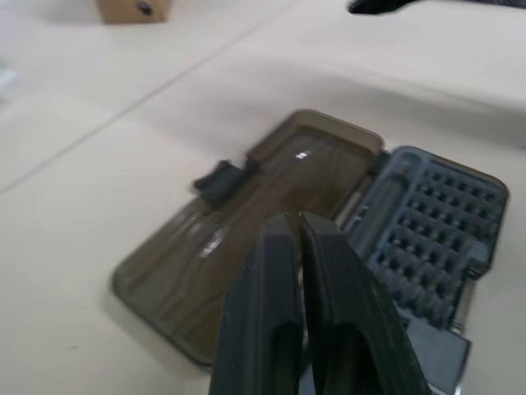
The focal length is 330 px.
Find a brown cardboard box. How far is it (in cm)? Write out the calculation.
Location: (117, 11)
Edges: (101, 11), (168, 11)
Size in pixels = 168 - 101 = 67 px
Physical size ≈ 8.5 cm
Depth = focal length · physical size / size in pixels = 330 · 8.5 / 67 = 41.9 cm
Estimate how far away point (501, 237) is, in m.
0.201
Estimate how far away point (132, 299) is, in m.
0.173
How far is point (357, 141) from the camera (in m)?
0.253
